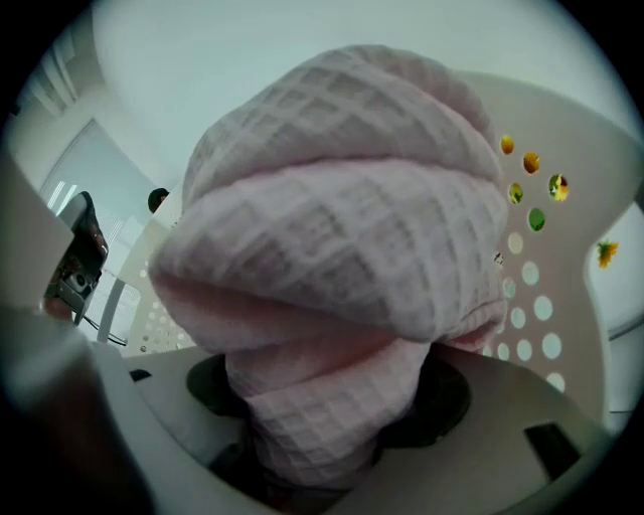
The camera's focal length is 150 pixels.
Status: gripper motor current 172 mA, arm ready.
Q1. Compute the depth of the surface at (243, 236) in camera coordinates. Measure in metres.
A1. 0.062 m

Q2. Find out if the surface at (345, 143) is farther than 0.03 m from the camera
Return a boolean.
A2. true

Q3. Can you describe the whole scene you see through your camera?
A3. A bunched pink cloth with a waffle texture fills the middle of the view, with dark gripper pads at its lower sides. Around it are pale walls with rows of round holes, like those of a plastic basket. Beyond them is a bright white room, with a dark device on the left and some yellow flower-like shapes on the right.

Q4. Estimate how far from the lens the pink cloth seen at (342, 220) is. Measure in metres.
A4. 0.060 m

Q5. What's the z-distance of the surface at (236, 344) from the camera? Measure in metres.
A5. 0.067 m

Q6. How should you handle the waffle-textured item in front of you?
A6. Grip it firmly but gently, and lift it slowly so that no loose fold catches on the surroundings.

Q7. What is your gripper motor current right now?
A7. My gripper motor current is 172 mA.

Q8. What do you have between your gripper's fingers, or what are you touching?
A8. A bunched-up pink waffle-textured cloth

